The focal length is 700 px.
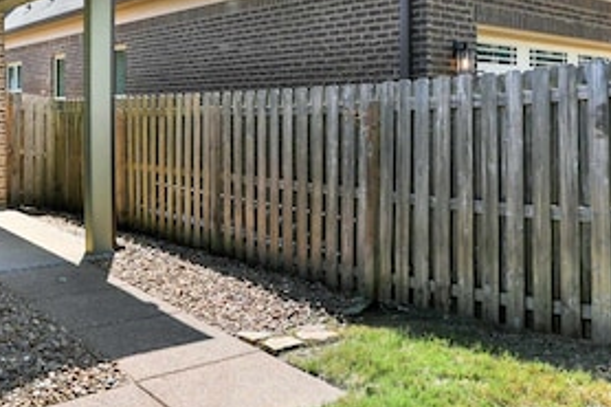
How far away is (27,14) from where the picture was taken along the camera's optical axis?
1769cm

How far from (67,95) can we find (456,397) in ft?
46.3

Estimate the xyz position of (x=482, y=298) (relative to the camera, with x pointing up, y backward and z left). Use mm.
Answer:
(-699, -5339, -1347)

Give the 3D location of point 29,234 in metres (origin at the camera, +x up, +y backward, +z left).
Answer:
(-0.34, -9.05, 3.43)

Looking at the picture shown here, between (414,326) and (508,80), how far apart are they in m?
1.98

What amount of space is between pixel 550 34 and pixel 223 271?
5.60 metres

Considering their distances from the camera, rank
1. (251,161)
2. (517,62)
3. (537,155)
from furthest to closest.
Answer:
1. (517,62)
2. (251,161)
3. (537,155)

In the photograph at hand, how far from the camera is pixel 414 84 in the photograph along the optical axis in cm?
574

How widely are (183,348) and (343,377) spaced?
1.23m

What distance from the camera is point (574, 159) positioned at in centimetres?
470

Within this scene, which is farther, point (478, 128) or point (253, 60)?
point (253, 60)

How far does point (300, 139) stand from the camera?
22.0ft

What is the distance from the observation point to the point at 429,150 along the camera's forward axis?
5663 mm

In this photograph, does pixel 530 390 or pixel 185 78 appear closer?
pixel 530 390

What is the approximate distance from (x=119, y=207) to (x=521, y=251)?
6.12 meters

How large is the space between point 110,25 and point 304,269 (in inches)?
140

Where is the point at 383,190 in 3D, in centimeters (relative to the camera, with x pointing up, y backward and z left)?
(13, -603, -68)

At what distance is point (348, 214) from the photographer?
632 cm

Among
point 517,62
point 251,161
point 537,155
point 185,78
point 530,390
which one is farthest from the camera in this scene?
point 185,78

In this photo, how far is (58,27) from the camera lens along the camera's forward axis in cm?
1608

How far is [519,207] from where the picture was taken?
199 inches

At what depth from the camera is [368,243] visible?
6123 millimetres

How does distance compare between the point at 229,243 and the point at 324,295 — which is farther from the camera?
the point at 229,243
